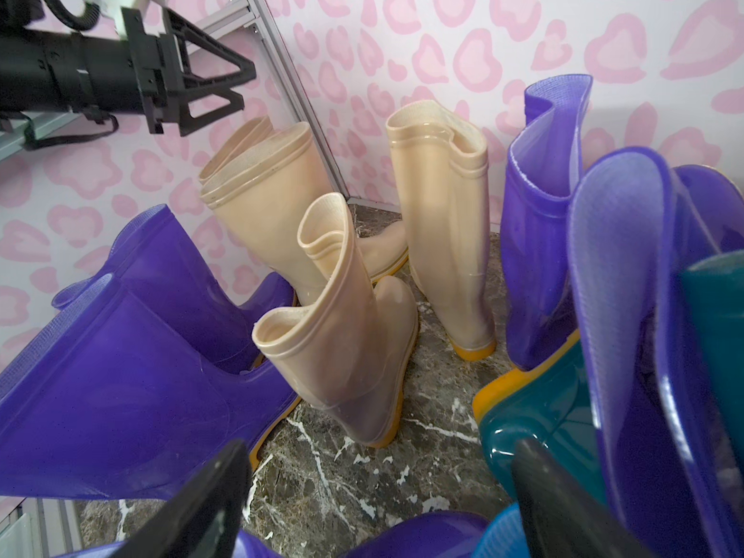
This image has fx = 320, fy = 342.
<question>Lateral shift needed to align the end effector with the wide-mouthed beige boot at (259, 193)? (Unit: centimetres)</question>
<answer>left 13.6 cm</answer>
<question>How far off are the gripper fingertips from the smooth beige rubber boot at (439, 149)? (Unit: centimetres)</question>
<answer>27.3 cm</answer>
<question>left or right for the purple boot at (154, 260)</question>
<answer>left</answer>
<question>how far do I still have to push forward to be even with the wide-mouthed beige boot at (259, 193)
(Unit: centimetres)</question>
<answer>29.6 cm</answer>
<question>After going 20 cm forward, am I still short of the purple boot at (154, 260)?</question>
<answer>yep</answer>
